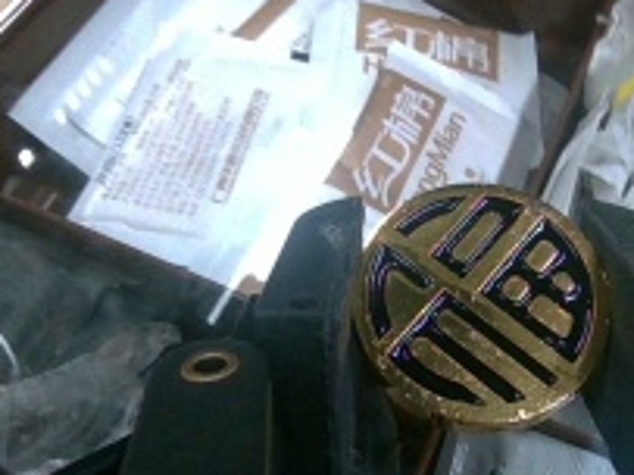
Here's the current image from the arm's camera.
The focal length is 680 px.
How far off is pixel x=376, y=185 from whoever took this picture, in mm? Somewhere near 161 millimeters.
Which of these two is further from the camera: pixel x=416, y=385, pixel x=1, y=373? That would be pixel x=1, y=373.
Looking at this photo, what's the depth of the round black-and-gold medallion @ x=479, y=307, in mm? Roughly 85 millimeters.
What's the distance to pixel x=307, y=454 from the camera position, in mm? Roughly 77 millimeters.
Can you tell how far pixel x=576, y=257 is from the camera, in mm? Approximately 87 millimeters.
Need depth of pixel x=445, y=157 from the camera. [mm] 170 millimeters or so.
What's the camera's distance to pixel x=157, y=95, in mm? Depth: 184 millimeters.
What distance separates the round black-and-gold medallion @ x=479, y=307 from pixel x=576, y=257, in mm? About 15 millimeters.
